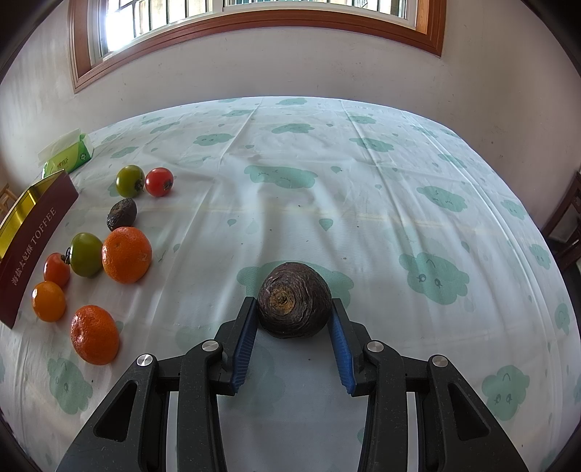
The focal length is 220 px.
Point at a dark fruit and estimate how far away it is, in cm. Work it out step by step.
Location: (293, 295)
Opposite edges: (293, 262), (295, 336)
Apparent size = √((295 - 293)² + (336 - 262)²) = 74 px
Actual size ≈ 3.9 cm
Distance = focal length × actual size / apparent size = 220 × 3.9 / 74 = 11.6 cm
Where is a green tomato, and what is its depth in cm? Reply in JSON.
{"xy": [130, 177], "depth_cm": 18.3}
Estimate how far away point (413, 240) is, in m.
0.17
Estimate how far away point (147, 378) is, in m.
0.05
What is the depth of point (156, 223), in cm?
17.4
